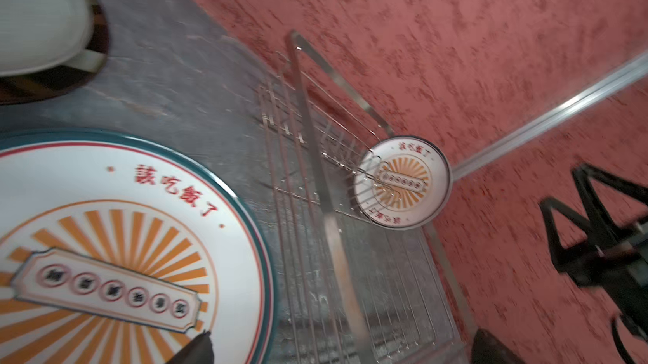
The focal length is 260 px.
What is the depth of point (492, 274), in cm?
73.5
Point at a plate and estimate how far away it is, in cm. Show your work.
Location: (403, 177)
Edge pixels: (354, 182), (451, 182)
Apparent size = 451 - 354 = 97 px
Actual size ≈ 17.8 cm
Depth = focal length · actual size / apparent size = 260 · 17.8 / 97 = 47.7 cm
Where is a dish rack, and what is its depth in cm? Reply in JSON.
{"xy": [375, 262], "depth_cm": 48.4}
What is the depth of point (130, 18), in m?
0.288
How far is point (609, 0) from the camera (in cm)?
53.1
